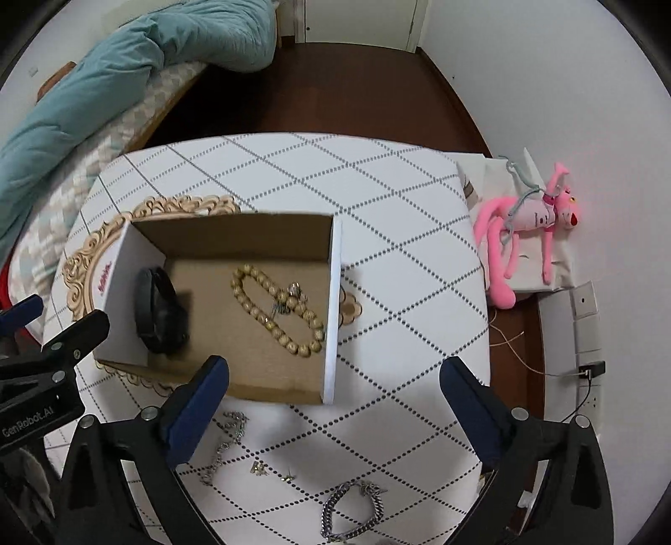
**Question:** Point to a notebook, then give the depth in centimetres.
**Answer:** I can't see the notebook here.

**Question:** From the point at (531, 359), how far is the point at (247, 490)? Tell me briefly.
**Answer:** Straight line: 84.0 centimetres.

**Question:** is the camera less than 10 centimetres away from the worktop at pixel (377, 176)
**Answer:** No

